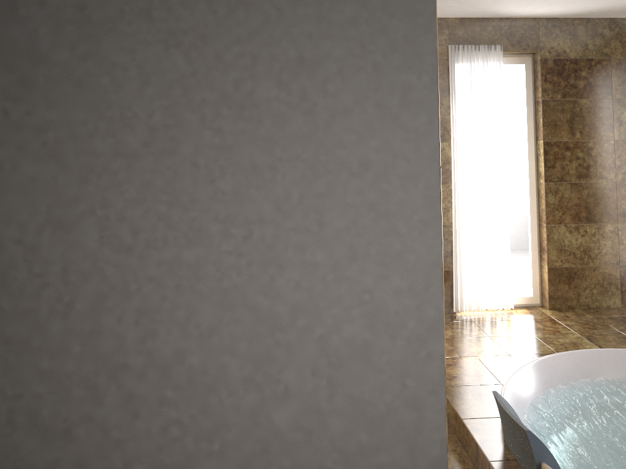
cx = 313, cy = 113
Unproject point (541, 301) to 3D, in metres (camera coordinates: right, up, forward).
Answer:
(1.98, -1.64, 4.58)

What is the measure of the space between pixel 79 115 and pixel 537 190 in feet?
15.3

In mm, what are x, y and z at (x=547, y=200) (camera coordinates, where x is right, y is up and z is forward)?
(2000, -747, 4508)

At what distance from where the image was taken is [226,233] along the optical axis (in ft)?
1.89

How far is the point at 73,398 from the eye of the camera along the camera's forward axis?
21.9 inches

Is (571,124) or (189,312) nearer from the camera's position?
(189,312)

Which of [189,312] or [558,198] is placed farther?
[558,198]

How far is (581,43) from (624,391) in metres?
2.83

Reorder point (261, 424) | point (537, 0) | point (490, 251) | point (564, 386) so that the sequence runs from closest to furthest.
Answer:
point (261, 424) < point (564, 386) < point (537, 0) < point (490, 251)

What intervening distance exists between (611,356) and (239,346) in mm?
3313

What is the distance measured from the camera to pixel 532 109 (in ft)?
15.2

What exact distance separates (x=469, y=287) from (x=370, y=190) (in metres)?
4.20

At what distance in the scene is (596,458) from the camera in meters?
2.26

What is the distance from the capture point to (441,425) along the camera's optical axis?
579 mm

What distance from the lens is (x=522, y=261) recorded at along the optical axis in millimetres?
6365

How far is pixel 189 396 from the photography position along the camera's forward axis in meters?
0.56

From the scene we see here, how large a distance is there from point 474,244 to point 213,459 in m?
4.19

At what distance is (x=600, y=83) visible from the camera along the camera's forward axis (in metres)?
4.59

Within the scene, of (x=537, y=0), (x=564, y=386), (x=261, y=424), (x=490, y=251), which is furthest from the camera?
(x=490, y=251)

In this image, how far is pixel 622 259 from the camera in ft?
14.8

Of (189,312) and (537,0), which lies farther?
(537,0)

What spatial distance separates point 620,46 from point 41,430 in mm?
5123

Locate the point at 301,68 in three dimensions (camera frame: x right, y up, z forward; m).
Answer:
(-0.01, 0.05, 0.59)
